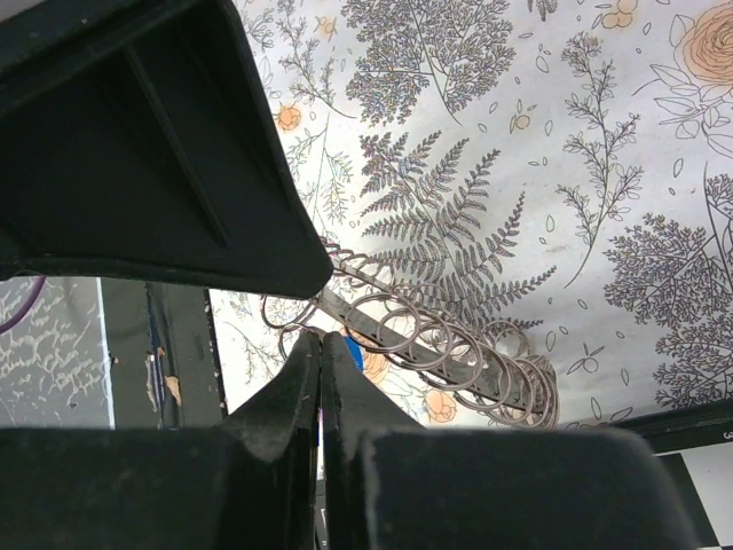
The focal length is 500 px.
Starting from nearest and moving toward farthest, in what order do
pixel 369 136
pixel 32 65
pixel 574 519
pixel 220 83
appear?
pixel 574 519 → pixel 32 65 → pixel 220 83 → pixel 369 136

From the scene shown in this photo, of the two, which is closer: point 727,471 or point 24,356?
point 727,471

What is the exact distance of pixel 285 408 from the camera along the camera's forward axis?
0.280 feet

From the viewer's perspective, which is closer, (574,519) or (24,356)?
(574,519)

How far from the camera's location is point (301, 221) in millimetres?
130

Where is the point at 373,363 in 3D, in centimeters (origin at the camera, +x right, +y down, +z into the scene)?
(0.4, 5.3, 29.9)

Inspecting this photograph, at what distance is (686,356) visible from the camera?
230mm

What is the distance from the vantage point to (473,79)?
292 millimetres

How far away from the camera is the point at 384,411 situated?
0.085 meters

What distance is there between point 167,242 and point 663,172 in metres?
0.233

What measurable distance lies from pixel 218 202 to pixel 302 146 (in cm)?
24.2

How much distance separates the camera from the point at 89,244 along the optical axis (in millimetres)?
93

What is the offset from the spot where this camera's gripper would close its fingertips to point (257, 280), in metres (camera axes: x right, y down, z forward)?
(-0.014, -0.019, -0.025)

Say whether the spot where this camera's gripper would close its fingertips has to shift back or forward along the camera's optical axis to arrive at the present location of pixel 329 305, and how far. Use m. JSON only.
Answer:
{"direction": "forward", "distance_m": 0.157}

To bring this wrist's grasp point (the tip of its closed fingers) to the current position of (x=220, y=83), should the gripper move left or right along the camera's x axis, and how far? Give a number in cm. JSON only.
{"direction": "left", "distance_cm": 1.8}

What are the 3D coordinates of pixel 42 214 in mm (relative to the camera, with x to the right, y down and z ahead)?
(-60, -11, 87)

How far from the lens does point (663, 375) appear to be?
0.766 ft

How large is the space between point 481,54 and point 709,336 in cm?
18.6

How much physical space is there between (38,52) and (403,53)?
10.99 inches

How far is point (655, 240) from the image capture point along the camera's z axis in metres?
0.242

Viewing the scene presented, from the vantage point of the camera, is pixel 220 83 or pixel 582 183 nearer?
pixel 220 83

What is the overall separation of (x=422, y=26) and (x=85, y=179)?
0.896ft

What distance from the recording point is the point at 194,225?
0.109 metres

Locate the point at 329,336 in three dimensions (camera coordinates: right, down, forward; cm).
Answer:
(-1.1, 1.7, 13.9)

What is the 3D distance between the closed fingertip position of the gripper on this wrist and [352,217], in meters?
0.179

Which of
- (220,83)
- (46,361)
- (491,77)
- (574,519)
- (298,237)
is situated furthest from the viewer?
(46,361)

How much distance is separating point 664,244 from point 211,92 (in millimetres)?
218
